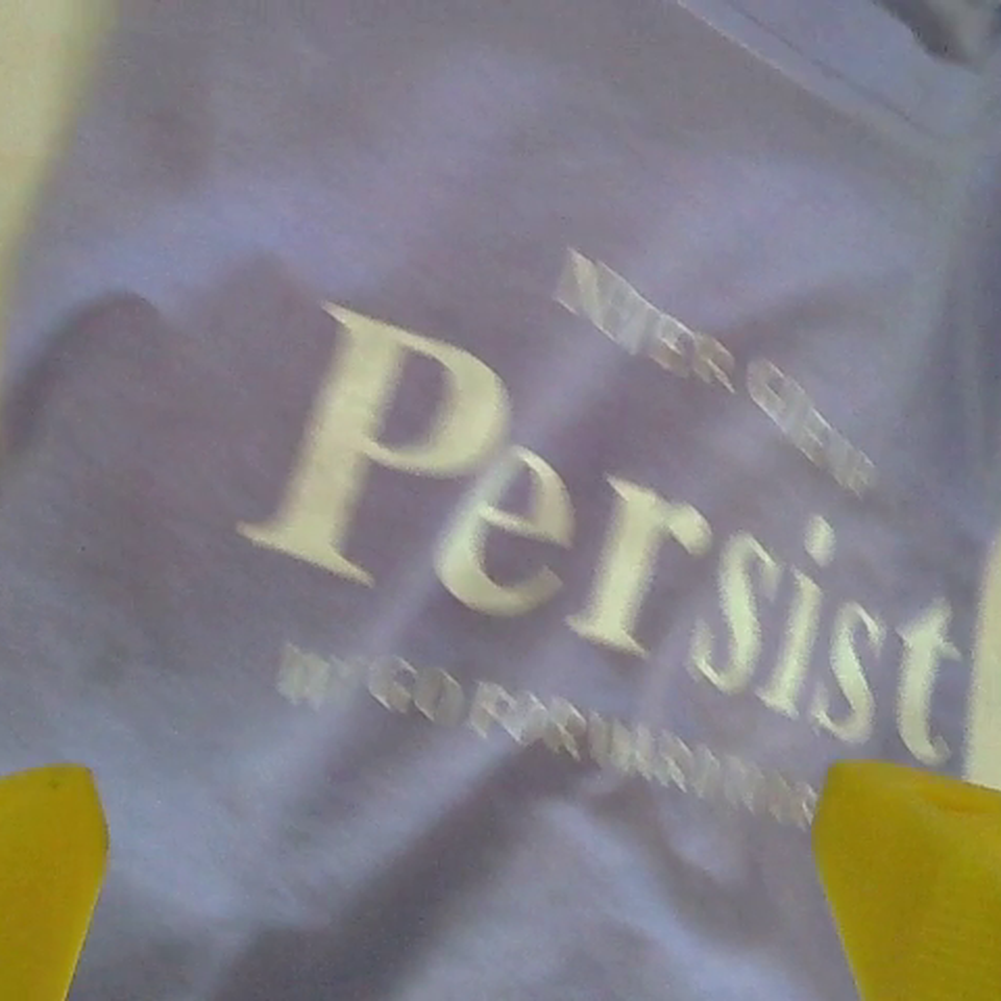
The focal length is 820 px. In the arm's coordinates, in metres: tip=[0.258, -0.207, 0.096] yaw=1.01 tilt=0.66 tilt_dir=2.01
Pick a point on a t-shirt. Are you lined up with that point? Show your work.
T-shirt: at (326, 543)
Where the gripper would land if lowered vertically: (321, 713)
Offset right in the image ≈ 0.000 m
Offset up in the image ≈ 0.032 m
Image right, in the arm's axes = (cos(yaw), sin(yaw)) = (cos(1.01), sin(1.01)) = (0.532, 0.847)
Image up, in the arm's axes = (-sin(yaw), cos(yaw)) = (-0.847, 0.532)
Move = offset right × image right + offset up × image up = 0.000 × (0.532, 0.847) + 0.032 × (-0.847, 0.532) = (-0.027, 0.017) m
New position = tip + move = (0.258, -0.207) + (-0.027, 0.017) = (0.231, -0.190) m
Distance to move = √((-0.027)² + 0.017²) = 0.032 m
Lined up (within 0.02 m)? 0.032 ≥ 0.02, so no
